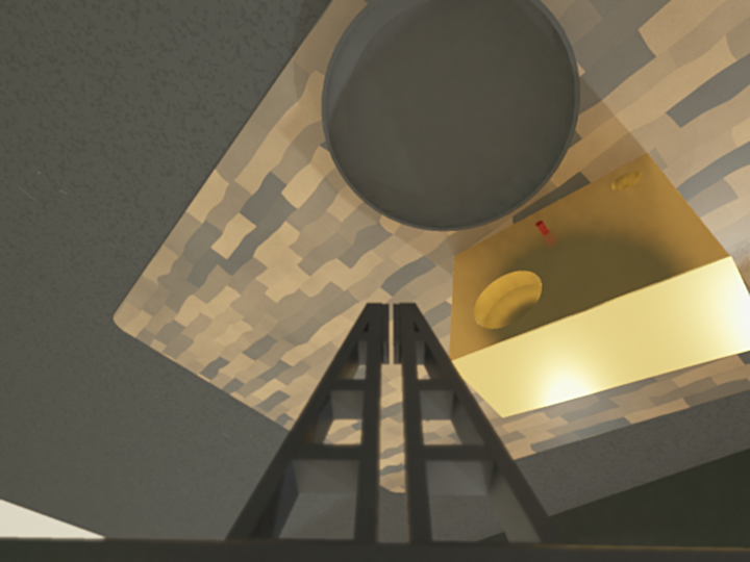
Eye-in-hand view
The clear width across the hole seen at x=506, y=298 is 4 cm.
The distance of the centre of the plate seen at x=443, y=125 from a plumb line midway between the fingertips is 1 cm.
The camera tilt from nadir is 41 deg.
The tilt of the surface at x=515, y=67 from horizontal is 0 deg.
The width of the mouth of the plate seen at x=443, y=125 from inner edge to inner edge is 14 cm.
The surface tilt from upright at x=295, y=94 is 90 deg.
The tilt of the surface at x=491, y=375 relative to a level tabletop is 0 deg.
